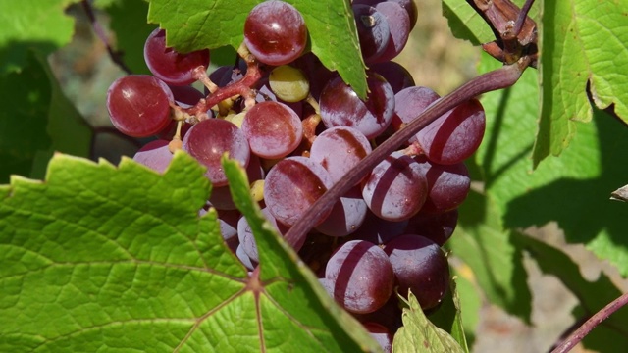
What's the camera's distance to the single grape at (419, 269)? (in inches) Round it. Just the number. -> 12
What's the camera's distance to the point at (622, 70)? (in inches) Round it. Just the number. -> 12
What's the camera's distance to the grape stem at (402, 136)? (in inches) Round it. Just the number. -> 11
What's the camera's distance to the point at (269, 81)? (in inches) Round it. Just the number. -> 12
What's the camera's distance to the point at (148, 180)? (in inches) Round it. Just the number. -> 10
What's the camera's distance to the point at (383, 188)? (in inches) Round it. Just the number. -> 11
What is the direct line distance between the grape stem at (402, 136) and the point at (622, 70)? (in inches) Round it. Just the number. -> 3
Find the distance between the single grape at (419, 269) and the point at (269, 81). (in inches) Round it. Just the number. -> 2
